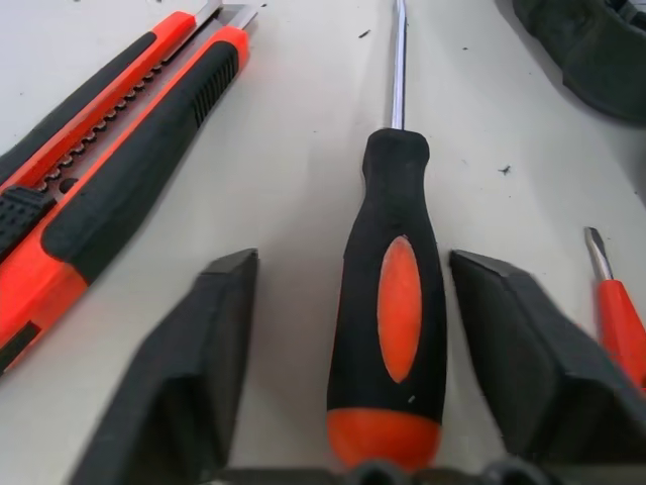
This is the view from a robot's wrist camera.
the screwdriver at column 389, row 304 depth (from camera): 0.08m
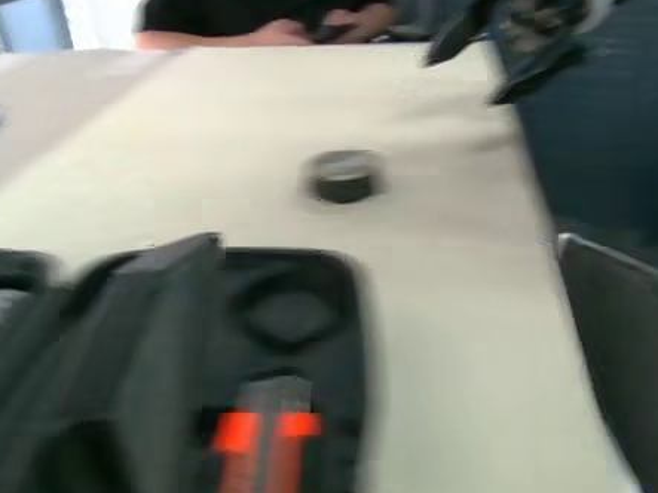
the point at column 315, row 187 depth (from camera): 0.40m
